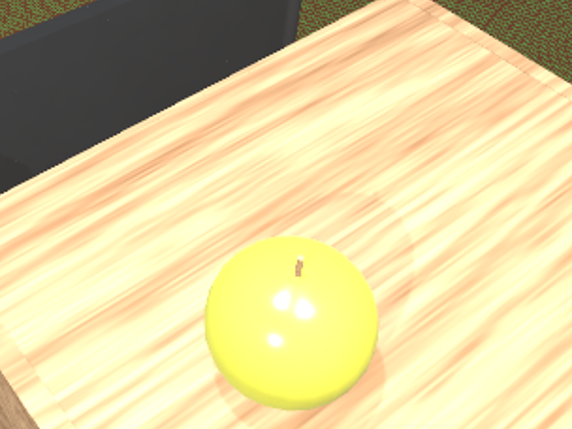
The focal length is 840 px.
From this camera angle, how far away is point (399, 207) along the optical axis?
0.415 metres

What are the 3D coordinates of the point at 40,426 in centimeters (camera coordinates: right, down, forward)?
(-9.7, 8.3, 32.3)

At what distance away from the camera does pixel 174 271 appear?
1.239 ft

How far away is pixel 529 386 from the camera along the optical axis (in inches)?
14.14

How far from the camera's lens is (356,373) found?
0.313 m

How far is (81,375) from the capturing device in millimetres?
339

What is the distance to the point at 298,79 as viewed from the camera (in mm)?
470

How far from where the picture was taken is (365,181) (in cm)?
42.5

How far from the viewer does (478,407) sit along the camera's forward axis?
351mm

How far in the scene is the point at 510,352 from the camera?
36.9 centimetres
